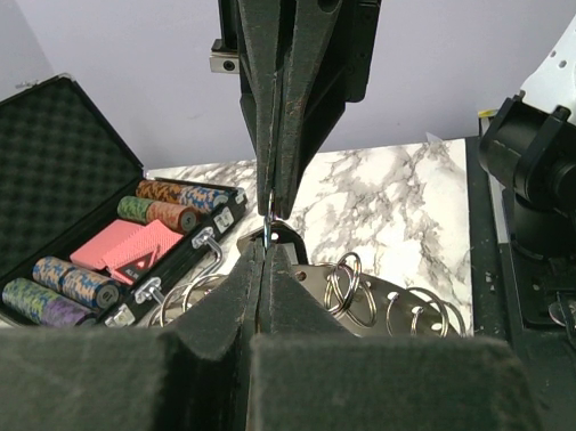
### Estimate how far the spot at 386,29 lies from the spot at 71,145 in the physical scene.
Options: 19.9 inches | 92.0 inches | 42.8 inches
19.9 inches

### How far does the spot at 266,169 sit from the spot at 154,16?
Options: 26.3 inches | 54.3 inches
26.3 inches

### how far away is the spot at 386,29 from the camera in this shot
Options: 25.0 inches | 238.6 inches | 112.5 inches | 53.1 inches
25.0 inches

